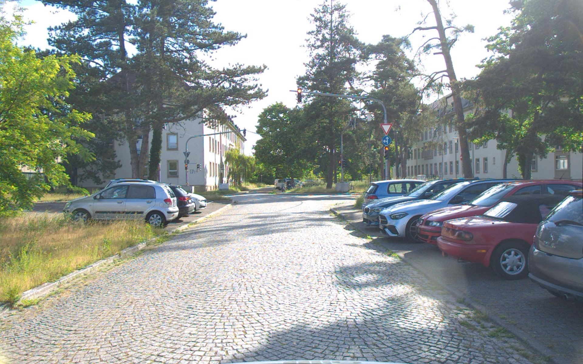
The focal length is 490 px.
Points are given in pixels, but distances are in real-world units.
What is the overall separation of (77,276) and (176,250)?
10.2ft

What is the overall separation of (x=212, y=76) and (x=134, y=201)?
23.3 m

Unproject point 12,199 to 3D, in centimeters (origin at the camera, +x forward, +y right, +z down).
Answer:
(1591, -920, 64)

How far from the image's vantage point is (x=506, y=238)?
24.8 ft

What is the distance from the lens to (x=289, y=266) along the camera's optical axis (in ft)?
28.8

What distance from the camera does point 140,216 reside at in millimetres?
16534

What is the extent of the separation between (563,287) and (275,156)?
226 ft

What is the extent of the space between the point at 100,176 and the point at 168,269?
61011 millimetres

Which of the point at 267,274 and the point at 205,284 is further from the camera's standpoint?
the point at 267,274

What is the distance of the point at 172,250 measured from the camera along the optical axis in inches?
452

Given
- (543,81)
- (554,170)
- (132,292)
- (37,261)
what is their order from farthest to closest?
(554,170), (543,81), (37,261), (132,292)

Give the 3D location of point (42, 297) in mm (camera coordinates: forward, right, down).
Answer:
(7223, -3735, 1666)

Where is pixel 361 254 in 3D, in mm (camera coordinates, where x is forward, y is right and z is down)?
(10376, 1376, 1520)

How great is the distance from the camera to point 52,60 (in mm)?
16902

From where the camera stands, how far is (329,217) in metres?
20.6

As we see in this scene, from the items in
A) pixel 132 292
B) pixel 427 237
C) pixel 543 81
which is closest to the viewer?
pixel 132 292

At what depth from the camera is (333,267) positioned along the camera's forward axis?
8.67m

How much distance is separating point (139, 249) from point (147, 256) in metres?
1.42

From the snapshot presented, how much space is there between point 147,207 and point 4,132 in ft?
20.6

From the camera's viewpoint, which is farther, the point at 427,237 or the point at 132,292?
the point at 427,237

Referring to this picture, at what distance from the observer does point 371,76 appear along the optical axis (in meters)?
55.6

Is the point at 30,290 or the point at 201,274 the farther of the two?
the point at 201,274

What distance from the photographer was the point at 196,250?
36.5 feet
